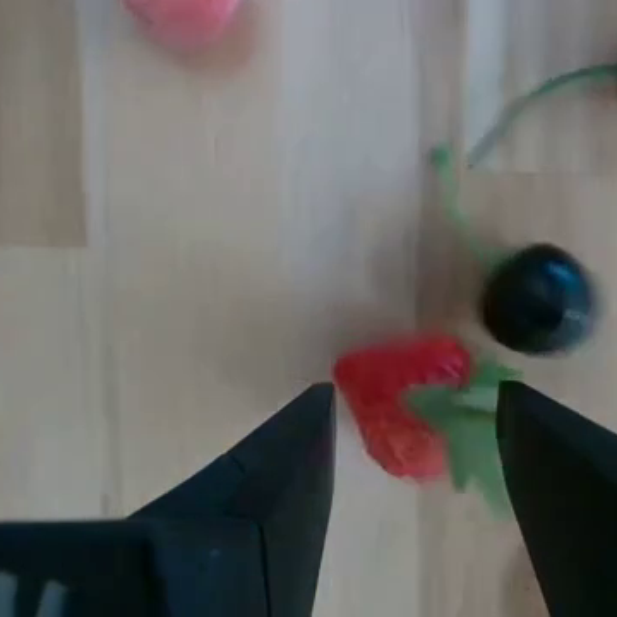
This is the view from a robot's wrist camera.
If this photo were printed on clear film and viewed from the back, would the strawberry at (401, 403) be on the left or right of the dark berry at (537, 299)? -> Right
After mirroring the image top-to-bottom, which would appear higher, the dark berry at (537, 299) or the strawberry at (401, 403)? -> The strawberry
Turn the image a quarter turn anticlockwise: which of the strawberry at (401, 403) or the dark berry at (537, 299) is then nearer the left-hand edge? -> The dark berry
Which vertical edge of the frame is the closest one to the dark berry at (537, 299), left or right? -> Right
